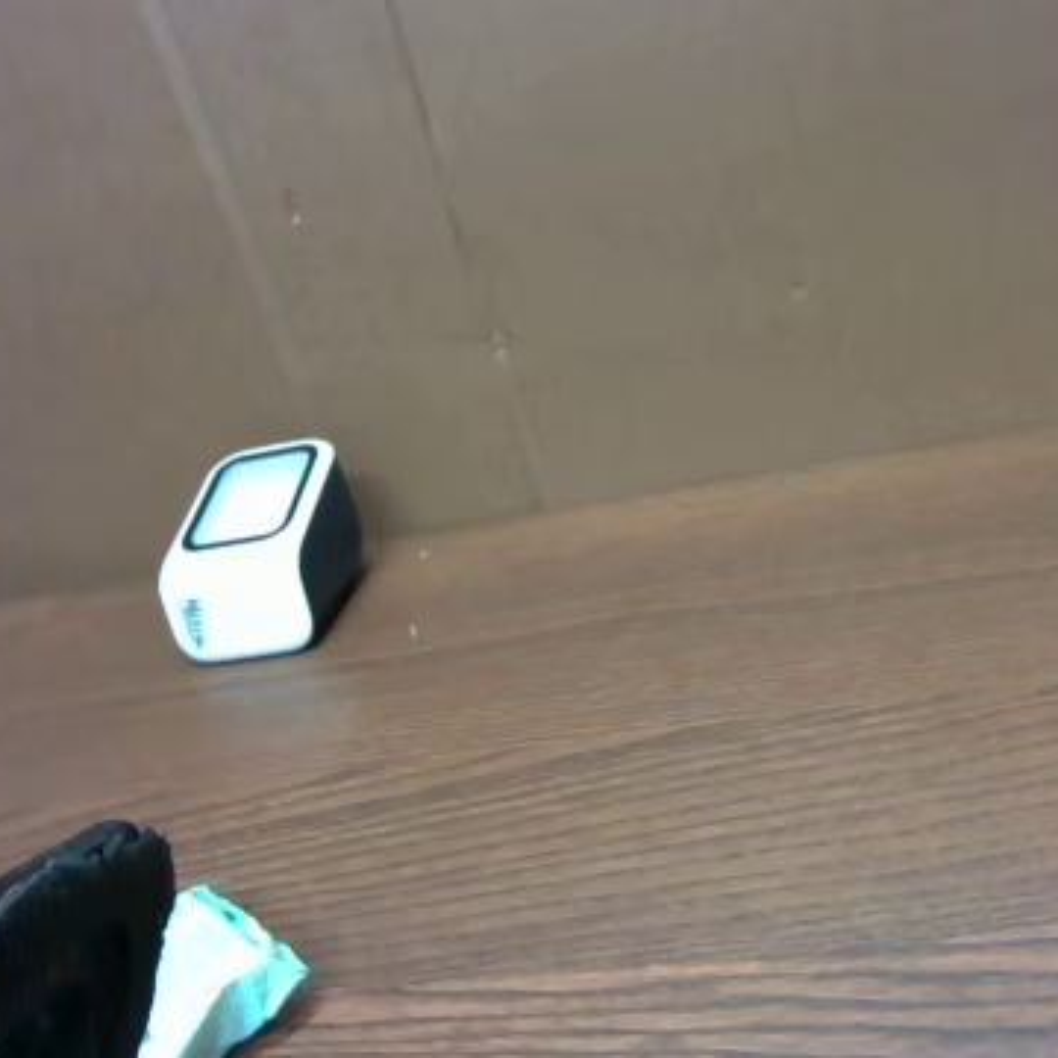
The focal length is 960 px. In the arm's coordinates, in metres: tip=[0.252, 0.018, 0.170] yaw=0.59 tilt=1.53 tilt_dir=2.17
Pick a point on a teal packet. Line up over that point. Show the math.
Teal packet: pixel (213, 980)
Where the gripper would land: below the image
Error right in the image: about -0.180 m
Error up in the image: about 0.134 m
Image right, in the arm's axes = (cos(yaw), sin(yaw)) = (cos(0.59), sin(0.59)) = (0.831, 0.556)
Image up, in the arm's axes = (-sin(yaw), cos(yaw)) = (-0.556, 0.831)
Move = error right * image right + error up * image up = -0.180 * (0.831, 0.556) + 0.134 * (-0.556, 0.831) = (-0.224, 0.011) m
Target = tip + move = (0.252, 0.018) + (-0.224, 0.011) = (0.028, 0.029) m
Distance to move = sqrt((-0.224)^2 + 0.011^2) = 0.224 m
Lined up already (within 0.02 m)? 0.224 >= 0.02, so no
